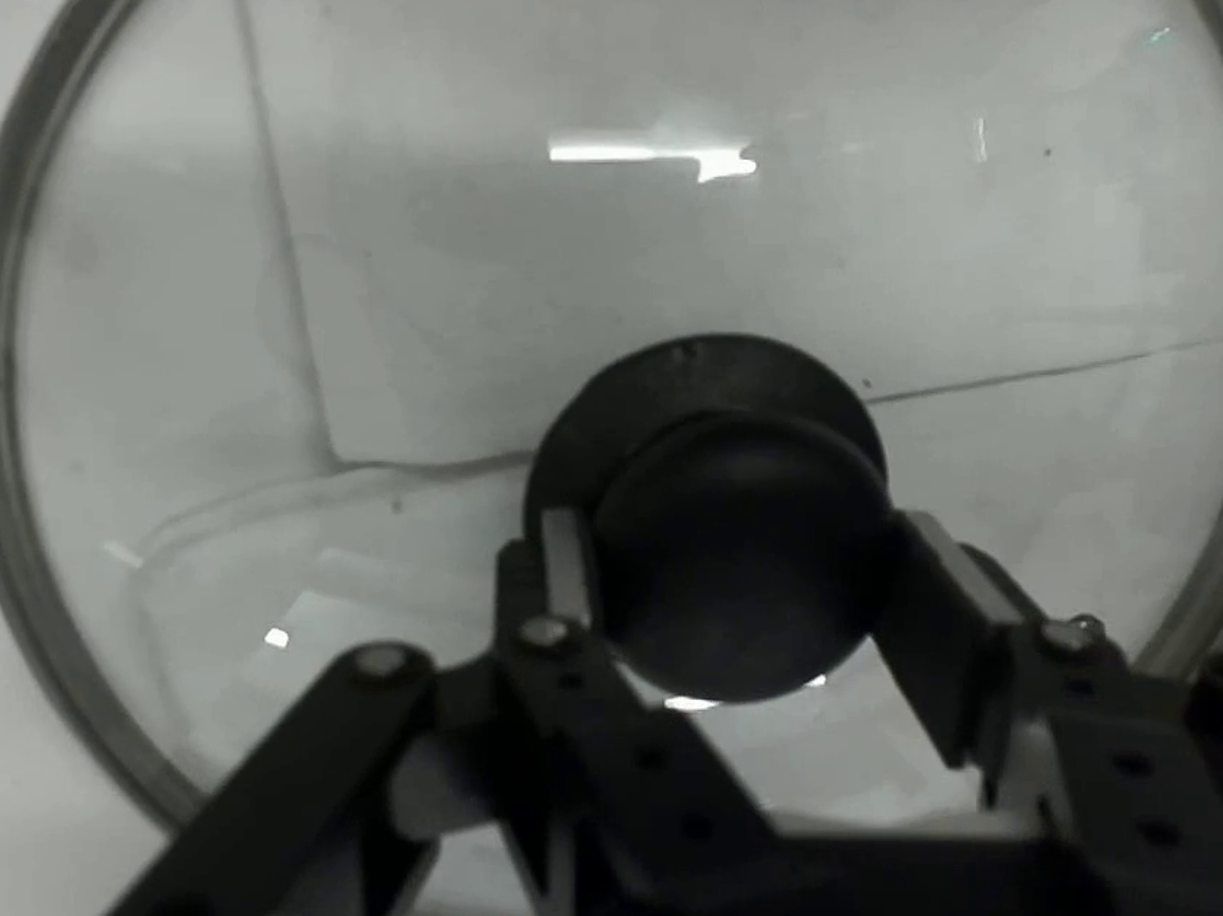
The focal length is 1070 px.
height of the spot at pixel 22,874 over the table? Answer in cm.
0.0 cm

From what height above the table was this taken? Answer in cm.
20.1 cm

